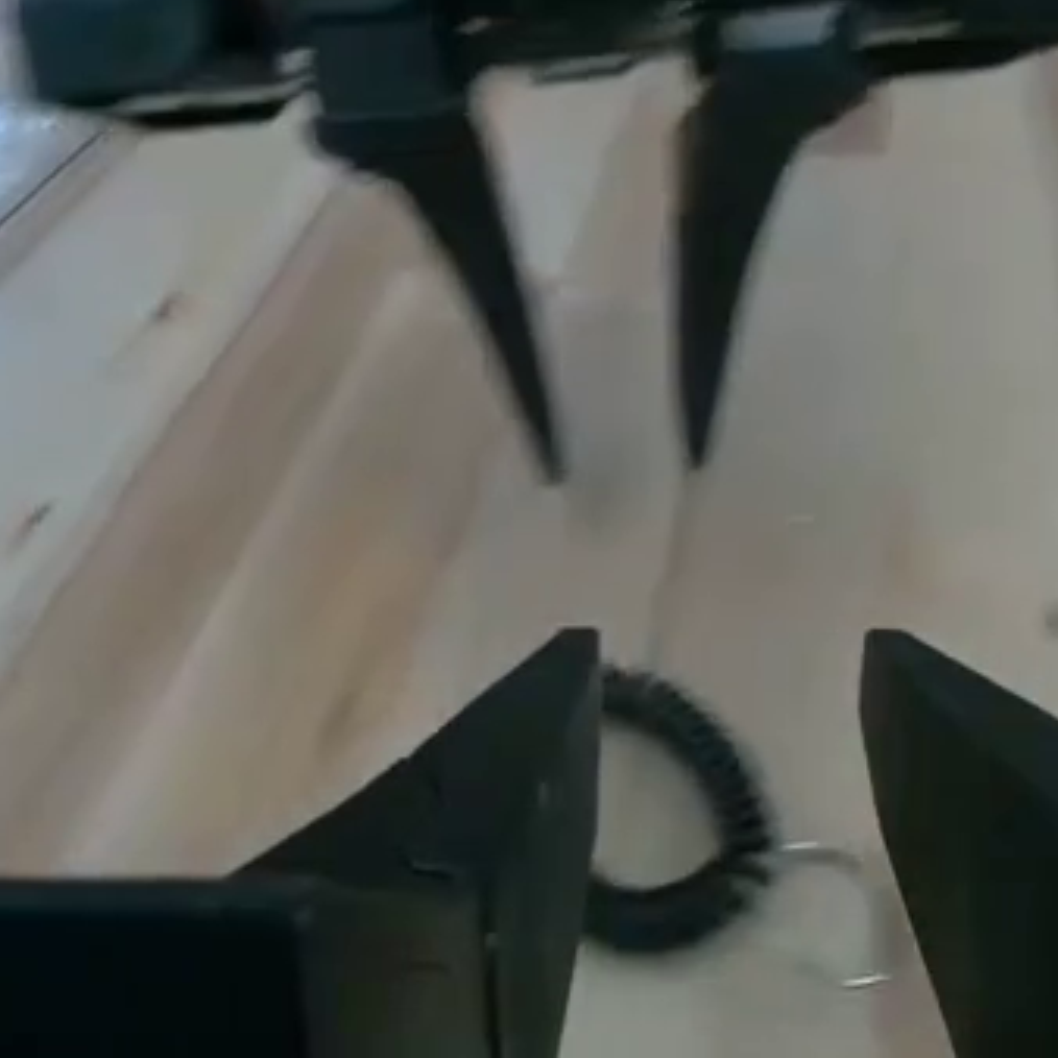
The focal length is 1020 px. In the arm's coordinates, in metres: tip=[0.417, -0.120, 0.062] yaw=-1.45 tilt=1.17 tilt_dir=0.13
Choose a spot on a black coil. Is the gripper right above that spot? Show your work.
Black coil: pixel (643, 918)
Where the gripper would land: (726, 964)
Offset right in the picture ≈ -0.013 m
Offset up in the picture ≈ 0.007 m
Picture right, in the arm's axes = (cos(yaw), sin(yaw)) = (cos(-1.45), sin(-1.45)) = (0.121, -0.993)
Picture up, in the arm's axes = (-sin(yaw), cos(yaw)) = (0.993, 0.121)
Move = offset right * picture right + offset up * picture up = -0.013 * (0.121, -0.993) + 0.007 * (0.993, 0.121) = (0.005, 0.014) m
Goal = tip + move = (0.417, -0.120) + (0.005, 0.014) = (0.422, -0.106) m
Length of the move = sqrt(0.005^2 + 0.014^2) = 0.015 m
Lined up (within 0.02 m)? 0.015 < 0.02, so yes
